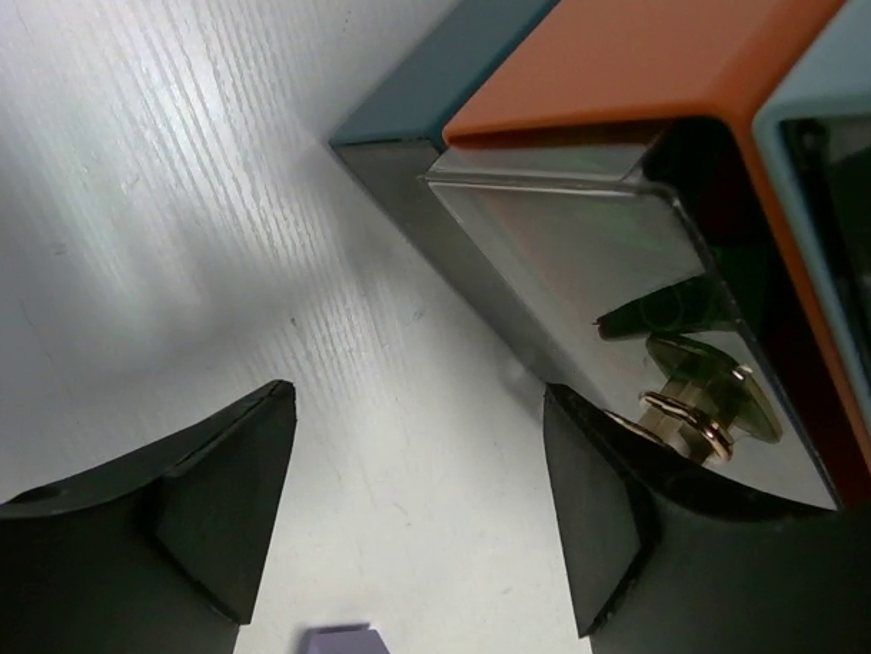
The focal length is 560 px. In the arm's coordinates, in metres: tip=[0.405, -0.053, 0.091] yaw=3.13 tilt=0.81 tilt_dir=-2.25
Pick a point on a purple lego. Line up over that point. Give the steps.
Purple lego: at (353, 641)
Going straight down, the gripper lands at: (315, 330)
Gap right in the picture ≈ 0.005 m
Gap up in the picture ≈ -0.140 m
Picture right, in the arm's axes = (cos(yaw), sin(yaw)) = (cos(3.13), sin(3.13)) = (-1.000, 0.012)
Picture up, in the arm's axes = (-sin(yaw), cos(yaw)) = (-0.012, -1.000)
Move = gap right × picture right + gap up × picture up = 0.005 × (-1.000, 0.012) + (-0.140) × (-0.012, -1.000) = (-0.003, 0.140) m
Target = tip + move = (0.405, -0.053) + (-0.003, 0.140) = (0.402, 0.087) m
Length of the move = √((-0.003)² + 0.140²) = 0.140 m
Lined up before moving (within 0.02 m)? 0.140 ≥ 0.02, so no
